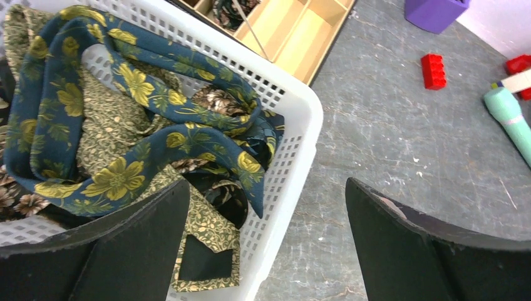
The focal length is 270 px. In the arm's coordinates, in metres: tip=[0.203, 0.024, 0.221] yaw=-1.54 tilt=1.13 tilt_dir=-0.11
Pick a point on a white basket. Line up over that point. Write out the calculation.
White basket: pixel (288, 97)
Spot straight below the gripper: (222, 200)
Gap right in the image ≈ 0.064 m
Gap up in the image ≈ 0.113 m
Image right, in the arm's axes = (cos(yaw), sin(yaw)) = (cos(-1.54), sin(-1.54)) = (0.031, -1.000)
Image up, in the arm's axes = (-sin(yaw), cos(yaw)) = (1.000, 0.031)
Move = gap right · image right + gap up · image up = 0.064 · (0.031, -1.000) + 0.113 · (1.000, 0.031) = (0.115, -0.060) m
New position = tip + move = (0.203, 0.024) + (0.115, -0.060) = (0.318, -0.036) m
Length of the move = √(0.115² + (-0.060)²) = 0.130 m
Lined up before moving (within 0.02 m)? 0.130 ≥ 0.02, so no
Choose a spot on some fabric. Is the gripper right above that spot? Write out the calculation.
Fabric: pixel (47, 110)
Spot straight below the gripper: (222, 200)
Gap right in the image ≈ -0.171 m
Gap up in the image ≈ 0.079 m
Image right, in the arm's axes = (cos(yaw), sin(yaw)) = (cos(-1.54), sin(-1.54)) = (0.031, -1.000)
Image up, in the arm's axes = (-sin(yaw), cos(yaw)) = (1.000, 0.031)
Move = gap right · image right + gap up · image up = -0.171 · (0.031, -1.000) + 0.079 · (1.000, 0.031) = (0.074, 0.173) m
New position = tip + move = (0.203, 0.024) + (0.074, 0.173) = (0.277, 0.197) m
Length of the move = √(0.074² + 0.173²) = 0.188 m
Lined up (within 0.02 m)? 0.188 ≥ 0.02, so no
